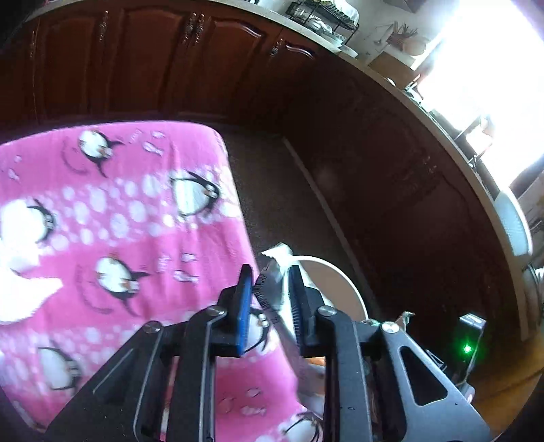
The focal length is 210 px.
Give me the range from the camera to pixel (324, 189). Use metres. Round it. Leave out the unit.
1.19
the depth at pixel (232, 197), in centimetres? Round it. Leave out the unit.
23
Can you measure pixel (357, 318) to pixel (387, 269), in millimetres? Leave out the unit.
648
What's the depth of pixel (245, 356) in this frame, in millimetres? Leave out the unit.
161
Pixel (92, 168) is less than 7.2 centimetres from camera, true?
No.
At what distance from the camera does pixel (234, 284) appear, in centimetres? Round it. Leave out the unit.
19
